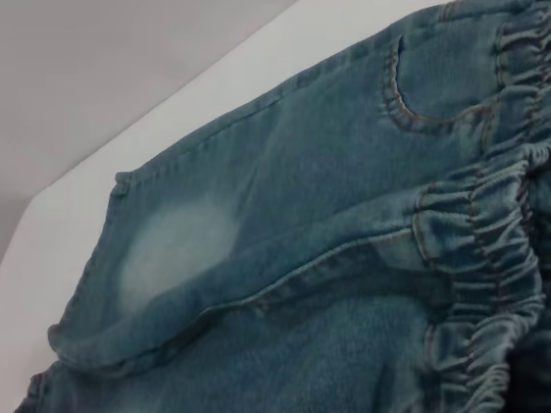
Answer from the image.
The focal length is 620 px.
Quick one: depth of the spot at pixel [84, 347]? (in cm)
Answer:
I'd estimate 45.7cm.
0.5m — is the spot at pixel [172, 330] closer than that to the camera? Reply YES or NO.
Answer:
YES
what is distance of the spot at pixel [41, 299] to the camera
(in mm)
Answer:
Its depth is about 706mm.
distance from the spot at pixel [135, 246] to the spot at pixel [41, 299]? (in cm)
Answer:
They're about 23.0cm apart.
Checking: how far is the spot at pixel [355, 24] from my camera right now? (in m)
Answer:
The spot at pixel [355, 24] sits about 0.421m away.
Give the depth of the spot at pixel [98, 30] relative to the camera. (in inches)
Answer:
That's 23.1in.
